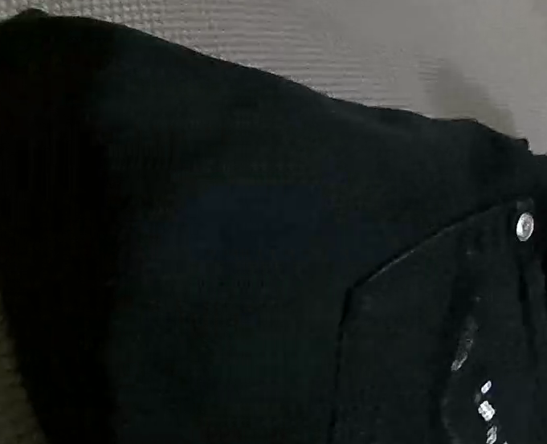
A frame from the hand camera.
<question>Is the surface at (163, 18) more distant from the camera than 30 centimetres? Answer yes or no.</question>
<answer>no</answer>
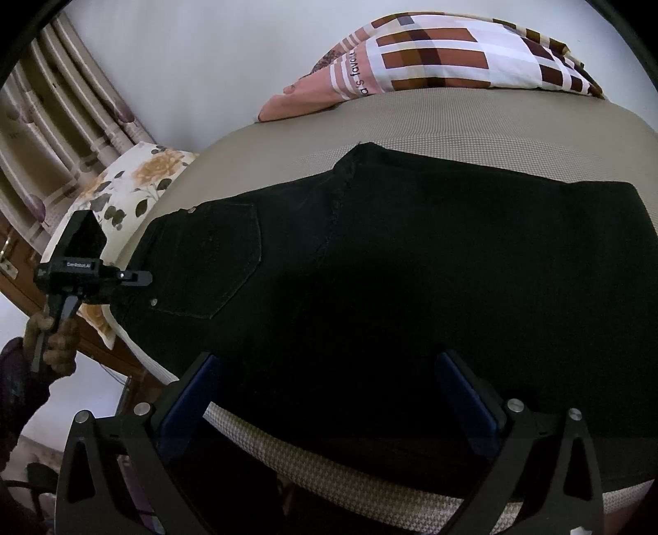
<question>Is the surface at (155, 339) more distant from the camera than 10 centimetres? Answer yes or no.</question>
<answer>yes</answer>
